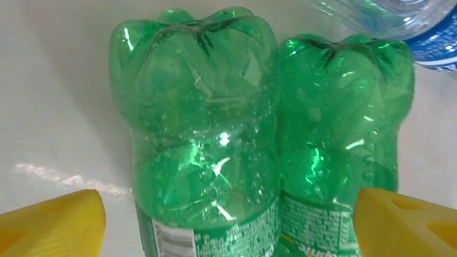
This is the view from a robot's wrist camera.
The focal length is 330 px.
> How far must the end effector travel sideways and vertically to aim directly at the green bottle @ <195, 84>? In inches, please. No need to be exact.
left by 0 inches, up by 1 inch
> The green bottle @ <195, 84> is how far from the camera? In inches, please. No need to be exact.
4 inches
